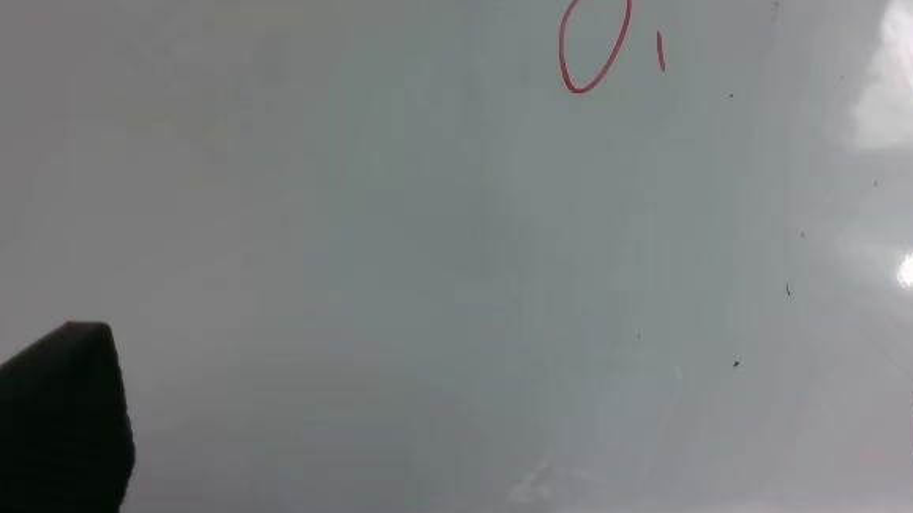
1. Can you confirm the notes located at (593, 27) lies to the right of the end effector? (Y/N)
Y
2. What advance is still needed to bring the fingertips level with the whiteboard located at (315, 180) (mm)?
Approx. 295 mm
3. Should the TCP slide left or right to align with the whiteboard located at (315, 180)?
Left
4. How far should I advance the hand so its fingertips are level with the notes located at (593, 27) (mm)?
Approx. 352 mm
